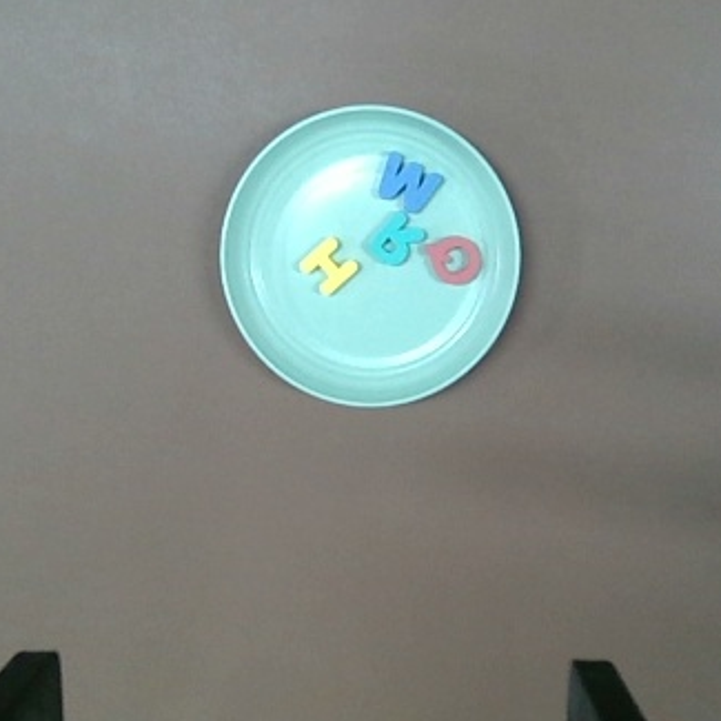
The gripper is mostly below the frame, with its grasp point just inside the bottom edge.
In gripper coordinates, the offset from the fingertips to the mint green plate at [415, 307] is 4.1 cm to the right, 7.3 cm up and 43.9 cm forward.
